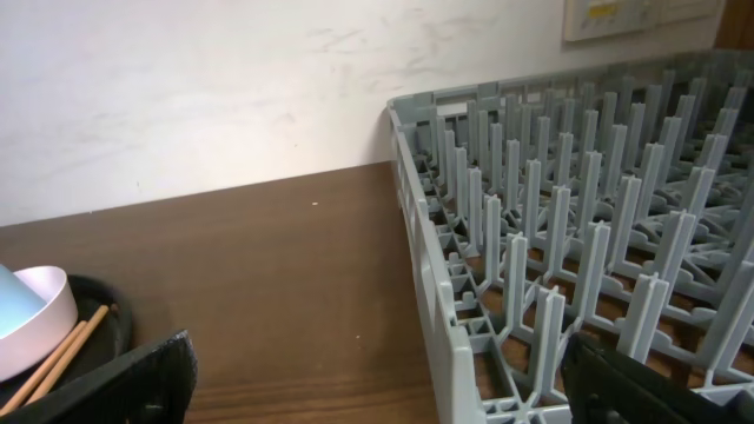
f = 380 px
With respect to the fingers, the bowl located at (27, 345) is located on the left.
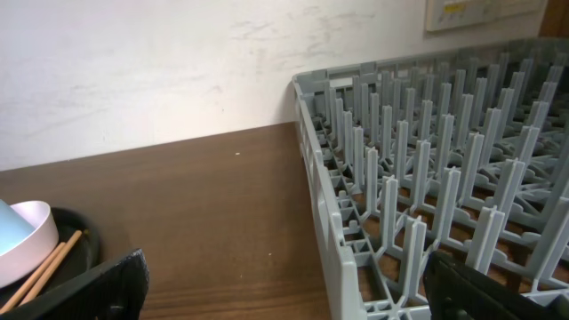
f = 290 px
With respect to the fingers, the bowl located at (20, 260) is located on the left.
